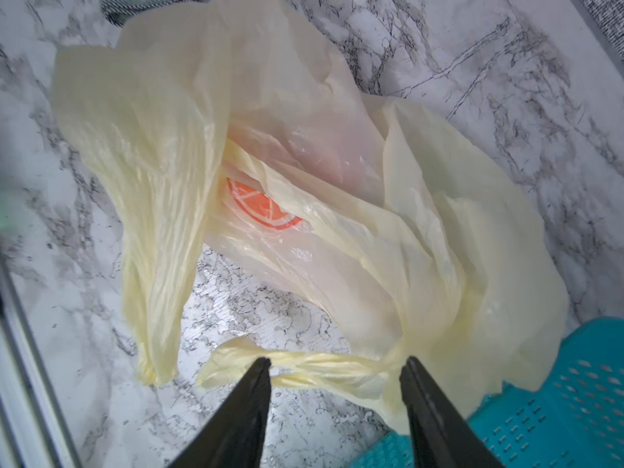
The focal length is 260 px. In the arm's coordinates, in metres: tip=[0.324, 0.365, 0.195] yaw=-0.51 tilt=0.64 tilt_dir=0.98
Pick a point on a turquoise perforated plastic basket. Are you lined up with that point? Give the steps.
Turquoise perforated plastic basket: pixel (614, 410)
Going straight down, the gripper lands at: (326, 312)
Gap right in the image ~ 0.236 m
Gap up in the image ~ -0.064 m
Image right, in the arm's axes = (cos(yaw), sin(yaw)) = (cos(-0.51), sin(-0.51)) = (0.873, -0.488)
Image up, in the arm's axes = (-sin(yaw), cos(yaw)) = (0.488, 0.873)
Move = gap right * image right + gap up * image up = 0.236 * (0.873, -0.488) + (-0.064) * (0.488, 0.873) = (0.175, -0.171) m
Goal = tip + move = (0.324, 0.365) + (0.175, -0.171) = (0.499, 0.194) m
Distance to move = sqrt(0.175**2 + (-0.171)**2) = 0.245 m
Lined up (within 0.02 m)? 0.245 >= 0.02, so no
